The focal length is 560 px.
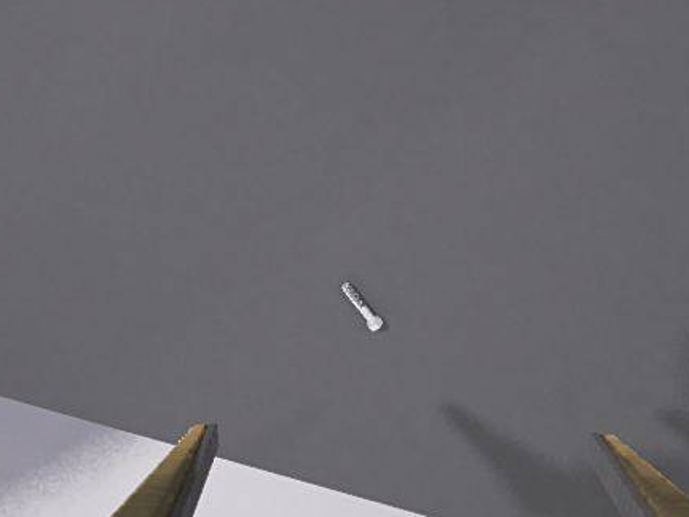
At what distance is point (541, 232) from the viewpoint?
0.566 feet

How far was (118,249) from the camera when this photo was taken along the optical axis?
192mm

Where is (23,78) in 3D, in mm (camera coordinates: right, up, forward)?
(-94, 53, 164)

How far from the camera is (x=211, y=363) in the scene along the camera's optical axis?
0.706ft

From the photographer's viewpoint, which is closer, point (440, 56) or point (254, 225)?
point (440, 56)

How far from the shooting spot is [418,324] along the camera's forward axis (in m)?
0.196

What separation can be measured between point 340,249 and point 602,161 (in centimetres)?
8.1

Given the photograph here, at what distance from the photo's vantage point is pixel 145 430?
240mm

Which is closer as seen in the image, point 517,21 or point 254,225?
point 517,21

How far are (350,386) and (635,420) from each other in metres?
0.106

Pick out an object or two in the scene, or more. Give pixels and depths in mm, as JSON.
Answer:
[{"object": "bolt", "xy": [362, 307], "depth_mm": 190}]

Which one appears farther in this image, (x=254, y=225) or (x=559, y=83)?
(x=254, y=225)

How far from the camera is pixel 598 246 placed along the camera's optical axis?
0.173m

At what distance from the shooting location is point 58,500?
0.455 metres

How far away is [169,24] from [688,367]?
19.8 cm

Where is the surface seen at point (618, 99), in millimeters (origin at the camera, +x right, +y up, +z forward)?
(73, 42, 150)

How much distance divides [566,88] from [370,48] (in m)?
0.053

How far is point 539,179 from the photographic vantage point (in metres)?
0.164
